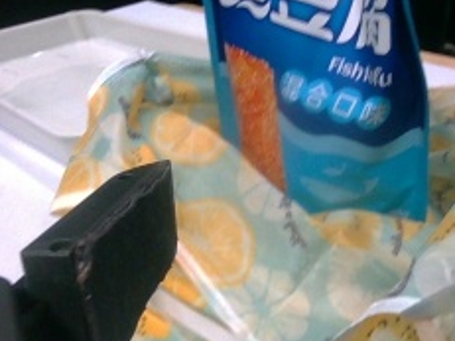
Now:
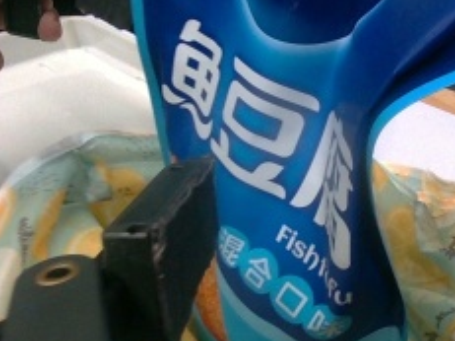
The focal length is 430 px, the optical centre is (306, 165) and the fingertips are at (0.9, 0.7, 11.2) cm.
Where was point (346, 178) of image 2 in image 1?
out of view
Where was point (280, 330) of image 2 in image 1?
[335, 136]
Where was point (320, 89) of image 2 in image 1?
out of view
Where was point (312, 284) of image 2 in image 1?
[360, 88]
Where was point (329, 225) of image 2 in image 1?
[372, 32]
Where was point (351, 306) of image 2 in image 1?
[390, 89]
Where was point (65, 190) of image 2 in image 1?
[141, 88]
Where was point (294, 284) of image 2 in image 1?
[346, 93]
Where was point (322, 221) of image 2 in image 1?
[363, 42]
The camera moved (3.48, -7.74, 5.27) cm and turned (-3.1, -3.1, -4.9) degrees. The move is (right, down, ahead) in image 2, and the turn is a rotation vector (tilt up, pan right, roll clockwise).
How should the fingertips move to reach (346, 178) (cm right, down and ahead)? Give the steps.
Same point in image 1: out of view, so can't triangulate
Depth: about 10.2 cm
Right of the camera = (x - centre x) * depth / focal length = (346 - 306) * 10.2 / 430 = 0.9 cm
Down from the camera = (y - centre y) * depth / focal length = (178 - 165) * 10.2 / 430 = 0.3 cm
Offset = (right, down, depth) - fingertips = (0.9, 0.3, 10.2) - (0.9, 0.7, 11.2) = (0.0, -0.4, -1.0) cm
Between the fingers? yes
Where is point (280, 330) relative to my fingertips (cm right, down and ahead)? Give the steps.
Same point in image 1: (335, 136)
Lens distortion: small
With the camera's turn undone = (335, 136) rotated by (3.1, 3.1, 4.9) degrees = (362, 116)
Disparity in y = 116 - 330 = -214 px
Pixels from centre = 116 - 165 = -49 px
Depth = (focal length * move down - pixels from centre * move ahead) / disparity = (430 * (-7.74) - (-49) * 5.27) / (-214) = (-3328.2 - (-258.23)) / (-214) = -3069.97 / (-214) = 14.3 cm
Right of the camera = (x - centre x) * depth / focal length = (280 - 306) * 14.3 / 430 = -0.9 cm
Down from the camera = (y - centre y) * depth / focal length = (330 - 165) * 14.3 / 430 = 5.5 cm
Offset = (right, down, depth) - fingertips = (-0.9, 5.5, 14.3) - (0.9, 0.7, 11.2) = (-1.8, 4.8, 3.1) cm
Between the fingers? no
